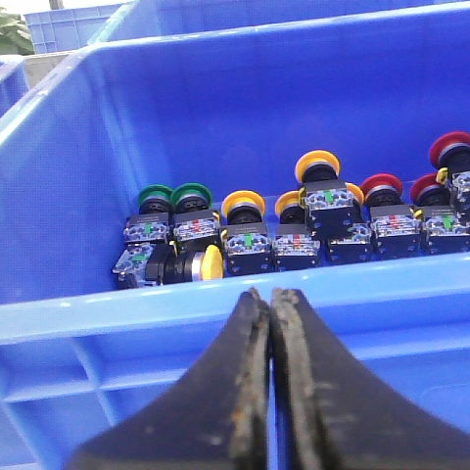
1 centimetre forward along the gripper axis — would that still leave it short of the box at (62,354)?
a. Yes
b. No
a

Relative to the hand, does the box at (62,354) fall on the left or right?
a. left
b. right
a

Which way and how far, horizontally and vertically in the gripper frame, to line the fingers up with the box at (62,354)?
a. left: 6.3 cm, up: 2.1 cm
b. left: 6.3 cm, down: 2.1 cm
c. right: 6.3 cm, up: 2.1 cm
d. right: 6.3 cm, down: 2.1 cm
b

